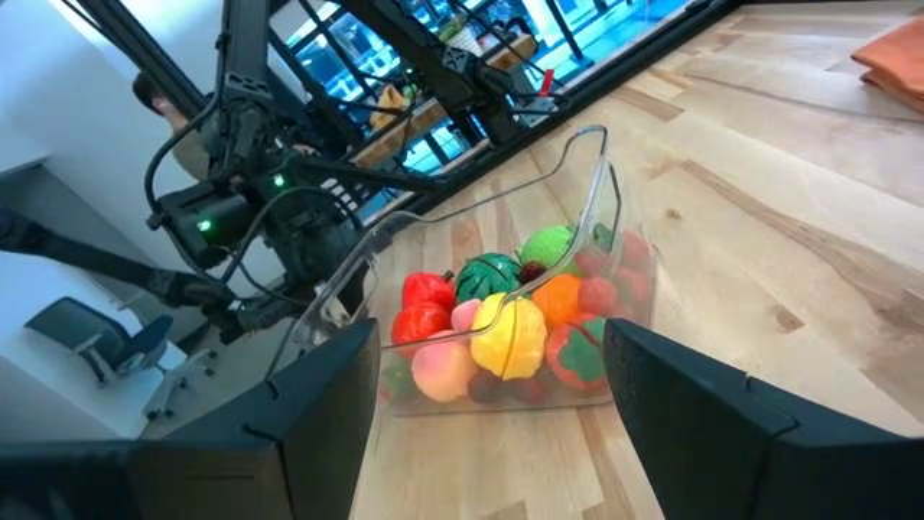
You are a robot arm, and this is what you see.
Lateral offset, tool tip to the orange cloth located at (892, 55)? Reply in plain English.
The off-center distance of the orange cloth located at (892, 55) from the gripper centerline is 29.5 centimetres to the right.
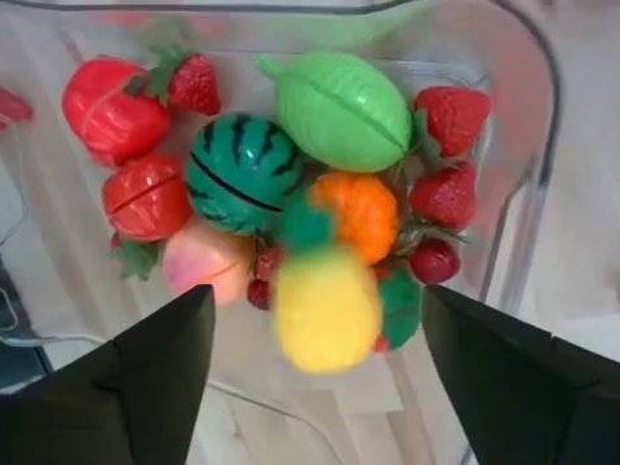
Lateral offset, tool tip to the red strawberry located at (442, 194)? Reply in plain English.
The off-center distance of the red strawberry located at (442, 194) from the gripper centerline is 5.8 centimetres to the right.
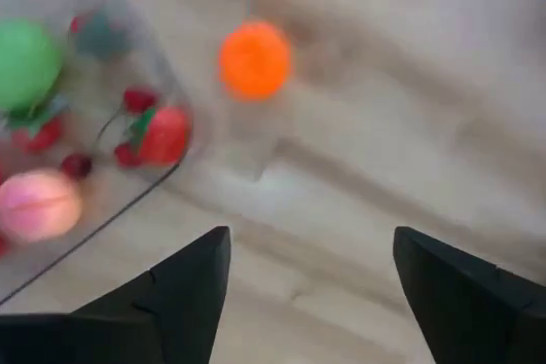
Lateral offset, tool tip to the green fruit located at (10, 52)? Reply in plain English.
The off-center distance of the green fruit located at (10, 52) from the gripper centerline is 19.2 centimetres to the left.
